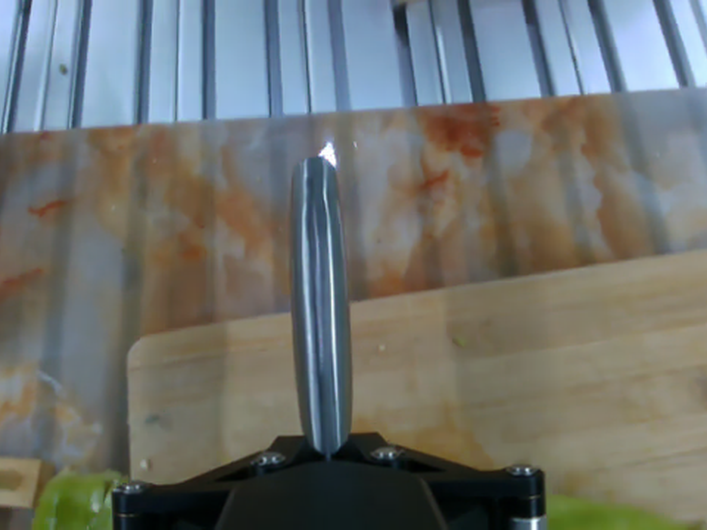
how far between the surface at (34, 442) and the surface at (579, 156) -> approximately 32.7 centimetres
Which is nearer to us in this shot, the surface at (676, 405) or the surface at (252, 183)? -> the surface at (676, 405)
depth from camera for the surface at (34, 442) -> approximately 32.4 centimetres
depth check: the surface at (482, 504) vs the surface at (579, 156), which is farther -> the surface at (579, 156)
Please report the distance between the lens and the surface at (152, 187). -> approximately 37.9 centimetres
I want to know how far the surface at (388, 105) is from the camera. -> approximately 39.9 centimetres
